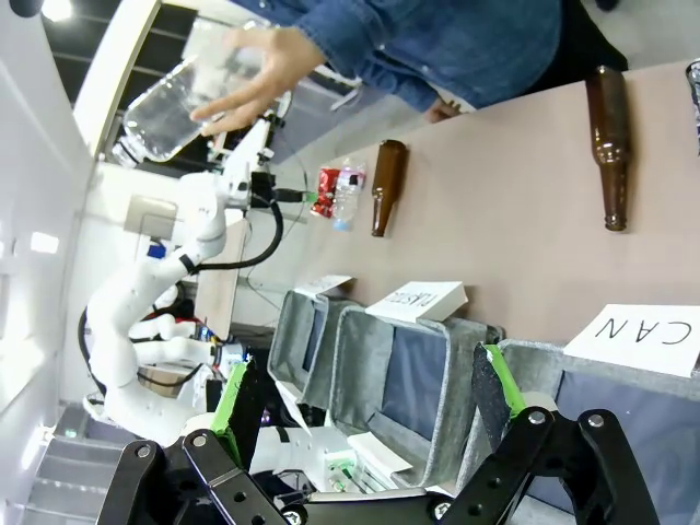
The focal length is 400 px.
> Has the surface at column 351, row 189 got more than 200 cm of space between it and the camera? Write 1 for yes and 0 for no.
0
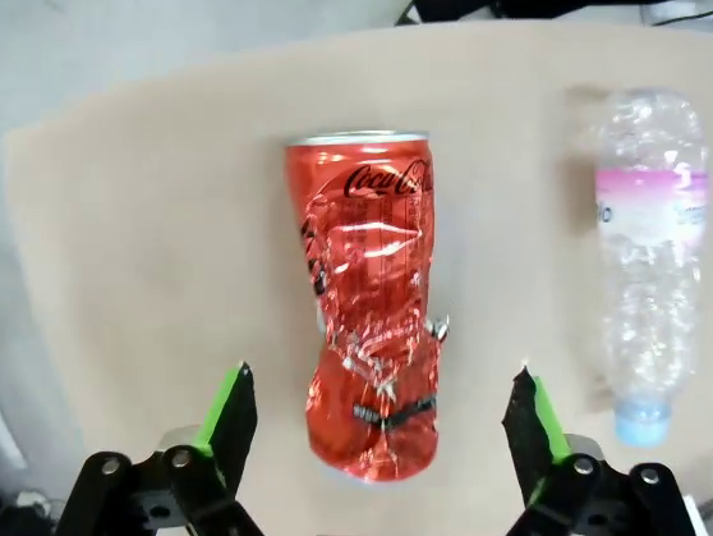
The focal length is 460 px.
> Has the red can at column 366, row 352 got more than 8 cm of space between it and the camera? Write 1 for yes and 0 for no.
1
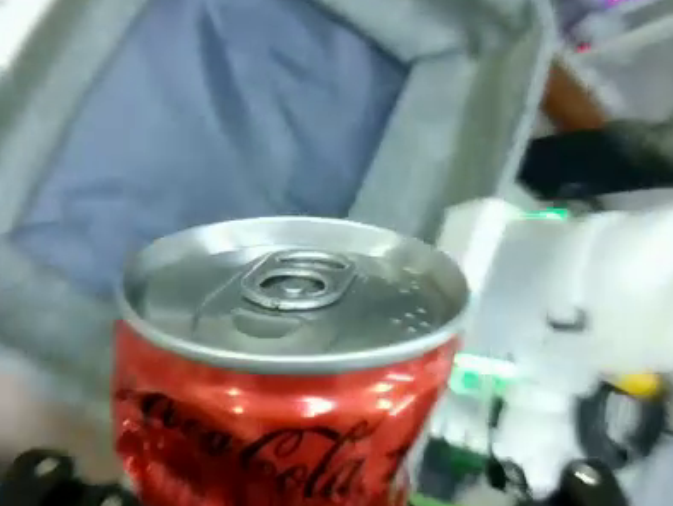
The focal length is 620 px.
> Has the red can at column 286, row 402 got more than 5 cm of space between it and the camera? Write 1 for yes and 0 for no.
1
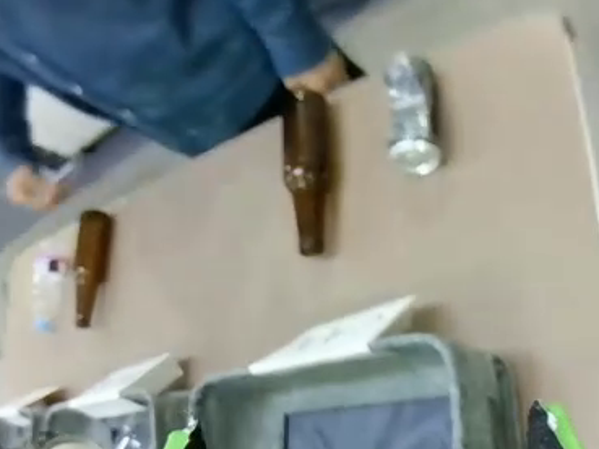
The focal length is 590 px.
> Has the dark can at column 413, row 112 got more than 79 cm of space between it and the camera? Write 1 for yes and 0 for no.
0
